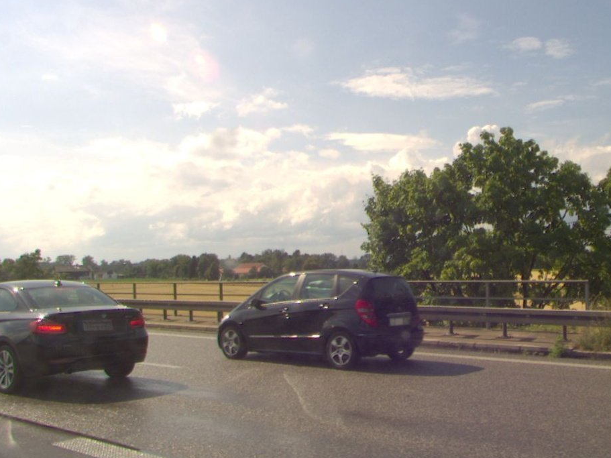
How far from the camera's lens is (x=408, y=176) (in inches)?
972

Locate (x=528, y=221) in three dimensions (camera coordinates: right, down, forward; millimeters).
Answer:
(8890, -296, 25422)

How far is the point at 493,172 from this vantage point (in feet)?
71.3

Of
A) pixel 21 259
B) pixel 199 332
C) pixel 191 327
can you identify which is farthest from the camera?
pixel 21 259

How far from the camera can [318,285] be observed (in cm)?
1092

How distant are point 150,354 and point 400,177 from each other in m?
18.2

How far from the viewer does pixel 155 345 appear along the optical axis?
9.36 metres

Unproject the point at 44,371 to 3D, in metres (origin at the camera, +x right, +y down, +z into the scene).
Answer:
(-3.22, 1.73, 8.58)

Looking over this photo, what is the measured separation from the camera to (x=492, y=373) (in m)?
9.50

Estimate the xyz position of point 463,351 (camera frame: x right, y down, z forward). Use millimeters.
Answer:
(3150, 2336, 12701)

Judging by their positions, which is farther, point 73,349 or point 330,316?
point 330,316

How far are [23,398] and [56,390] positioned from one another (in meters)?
0.56

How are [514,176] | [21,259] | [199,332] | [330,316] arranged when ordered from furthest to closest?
[21,259] > [514,176] > [199,332] > [330,316]

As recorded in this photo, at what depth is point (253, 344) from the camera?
1165cm

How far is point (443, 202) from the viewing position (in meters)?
21.6

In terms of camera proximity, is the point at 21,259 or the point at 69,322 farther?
the point at 21,259

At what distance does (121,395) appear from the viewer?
8.54 m

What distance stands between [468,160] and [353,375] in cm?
1422

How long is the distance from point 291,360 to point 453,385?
380 centimetres

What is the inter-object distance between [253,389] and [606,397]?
176 inches

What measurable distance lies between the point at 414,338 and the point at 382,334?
0.59m

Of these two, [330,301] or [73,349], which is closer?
[73,349]

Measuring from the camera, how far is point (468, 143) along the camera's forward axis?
22163 millimetres
